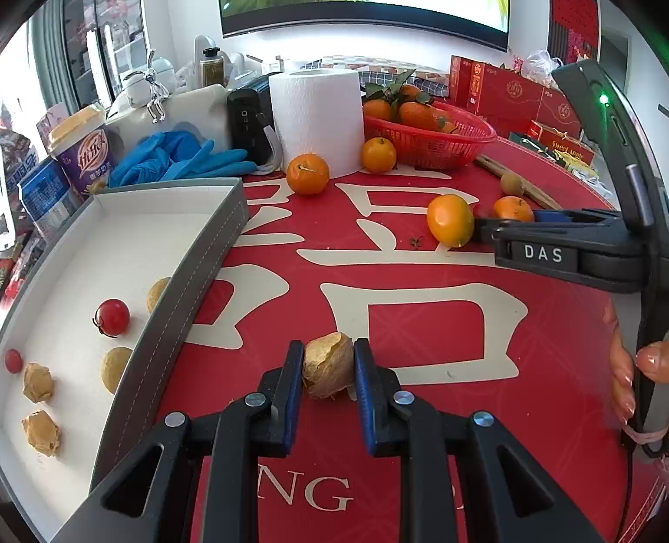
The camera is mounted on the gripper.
(1) quick q: the papery husked fruit at pixel (x=328, y=364) under 7 cm from the cam?
Solution: no
(2) Tell me: pixel (x=440, y=267) or pixel (x=288, y=188), which is nearer the camera?
Solution: pixel (x=440, y=267)
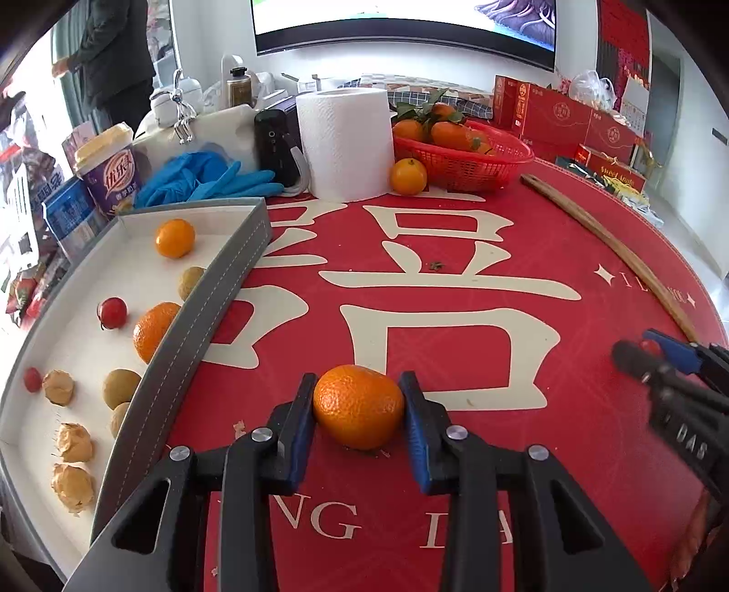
(3) quick q: pixel (x=324, y=334) under 8 cm from the cam?
Solution: no
(4) Tell me: pixel (x=266, y=152) or the orange at pixel (x=359, y=412), which is nearer the camera?
Solution: the orange at pixel (x=359, y=412)
